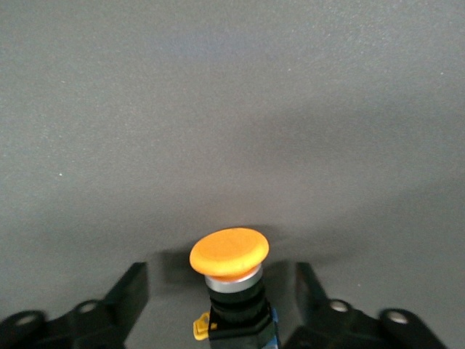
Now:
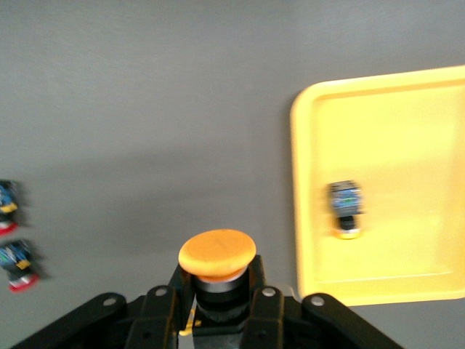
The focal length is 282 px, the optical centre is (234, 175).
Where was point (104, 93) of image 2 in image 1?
[196, 28]
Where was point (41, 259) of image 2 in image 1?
out of view
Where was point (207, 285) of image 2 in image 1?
moved
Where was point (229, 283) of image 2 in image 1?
moved
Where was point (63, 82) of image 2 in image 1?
[86, 18]
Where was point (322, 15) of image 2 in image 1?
out of view
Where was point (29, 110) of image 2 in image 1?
[0, 111]
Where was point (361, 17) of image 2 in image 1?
out of view
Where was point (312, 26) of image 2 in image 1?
out of view
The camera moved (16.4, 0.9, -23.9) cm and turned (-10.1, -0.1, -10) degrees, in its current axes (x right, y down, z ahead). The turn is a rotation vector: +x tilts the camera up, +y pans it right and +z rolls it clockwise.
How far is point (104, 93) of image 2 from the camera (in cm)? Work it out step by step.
Match in image 1: (196, 28)
Lens distortion: small
Without the rotation = (196, 28) rotated by (10.1, 0.1, 10) degrees = (226, -47)
Parallax in y = -47 - 93 = -140 px
Pixels from centre = -47 - 175 = -222 px
Depth = (focal length * move down - pixels from centre * move ahead) / parallax = (282 * 0.9 - (-222) * (-23.9)) / (-140) = (253.8 - 5305.8) / (-140) = -5052 / (-140) = 36.1 cm
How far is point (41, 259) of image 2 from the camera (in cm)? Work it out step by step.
Match in image 1: out of view, so can't triangulate
Estimated depth ≈ 46.0 cm
